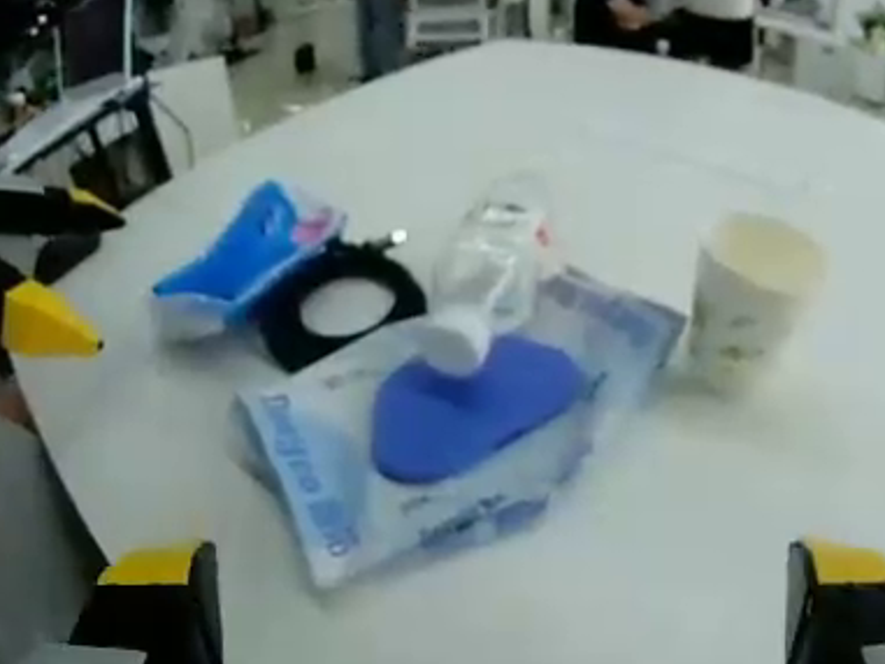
If the camera image were flipped horizontally, on which side of the paper cup would the plastic bottle at <491, 272> appear, right or left?
right
From the camera's spot, on which side of the paper cup should I tell someone to look for the white cap at <454, 337>, left or right?
left
